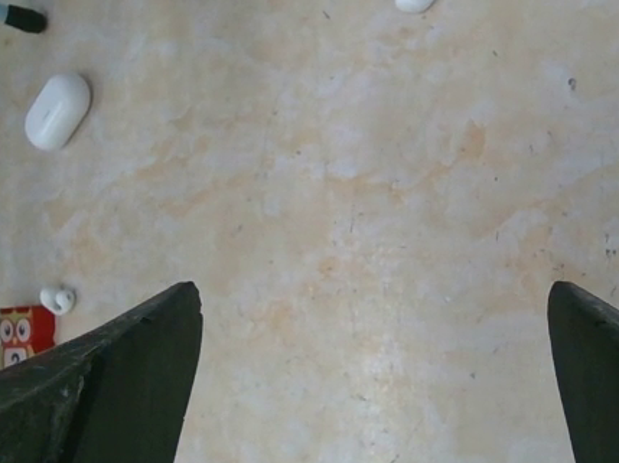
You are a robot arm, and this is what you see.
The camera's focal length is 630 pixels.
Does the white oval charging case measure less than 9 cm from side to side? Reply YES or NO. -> YES
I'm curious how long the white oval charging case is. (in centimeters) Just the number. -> 6.5
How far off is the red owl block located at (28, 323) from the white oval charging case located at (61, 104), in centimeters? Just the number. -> 17.0
